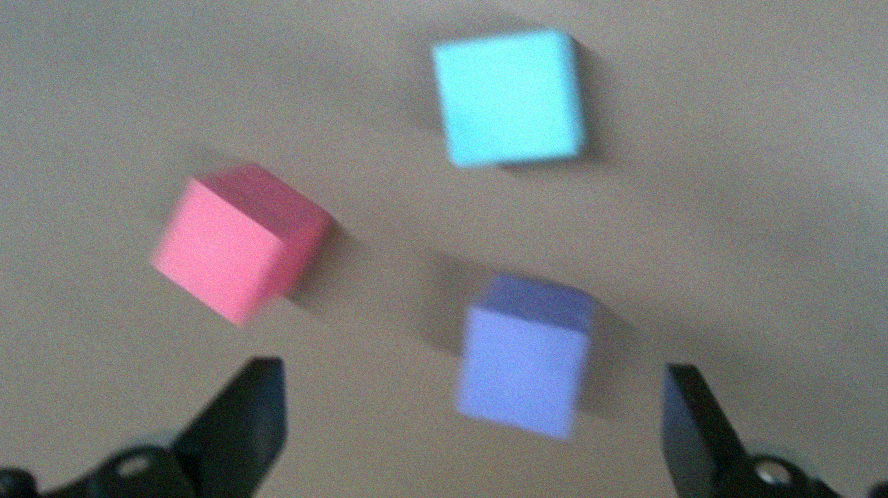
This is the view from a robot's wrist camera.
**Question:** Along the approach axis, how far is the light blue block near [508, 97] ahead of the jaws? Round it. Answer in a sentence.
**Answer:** I'd say 0.15 metres.

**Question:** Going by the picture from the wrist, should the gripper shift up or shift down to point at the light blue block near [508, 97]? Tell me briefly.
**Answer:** Up, in its own frame.

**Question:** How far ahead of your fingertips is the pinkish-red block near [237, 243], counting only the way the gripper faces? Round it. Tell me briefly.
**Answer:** The pinkish-red block near [237, 243]: 0.18 metres.

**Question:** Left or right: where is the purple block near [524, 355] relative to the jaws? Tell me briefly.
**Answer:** Looks like right.

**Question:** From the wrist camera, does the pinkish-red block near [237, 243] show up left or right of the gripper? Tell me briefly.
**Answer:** Hmm, left.

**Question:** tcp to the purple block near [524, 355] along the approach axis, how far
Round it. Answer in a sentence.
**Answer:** It's 0.16 metres.

